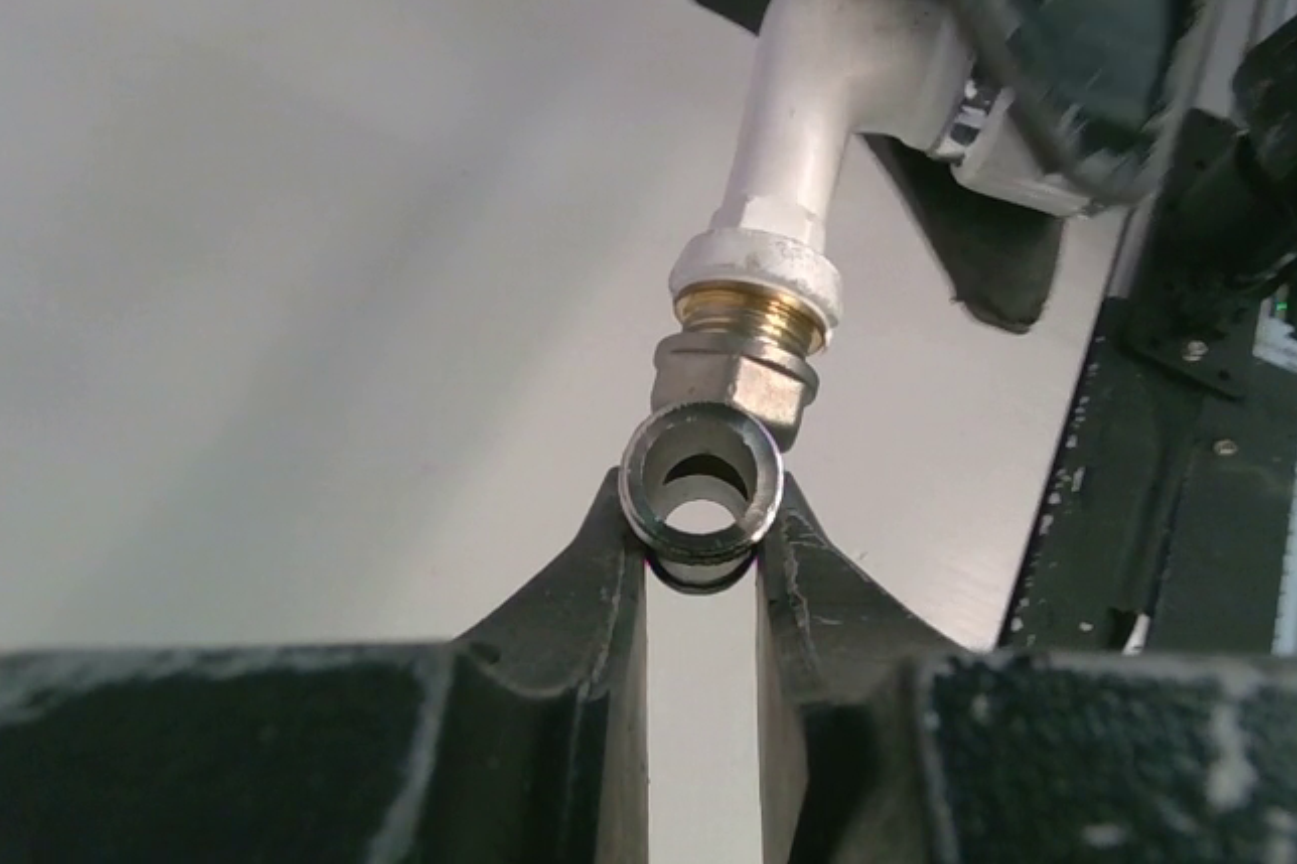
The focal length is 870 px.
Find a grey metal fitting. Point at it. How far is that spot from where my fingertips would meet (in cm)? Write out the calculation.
Where the fingertips would meet: pixel (710, 489), depth ≈ 14.9 cm
Grey metal fitting: pixel (717, 367), depth ≈ 12.7 cm
Ahead = object depth − fingertip depth = 12.7 − 14.9 = -2.2 cm
Right of the fingertips ≈ 0.1 cm
Down from the fingertips ≈ -2.0 cm
Total distance = √(ahead² + right² + down²) = √((-2.2)² + 0.1² + (-2.0)²) = 3.0 cm
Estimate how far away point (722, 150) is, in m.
0.479
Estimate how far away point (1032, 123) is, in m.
0.129
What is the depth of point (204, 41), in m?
0.456
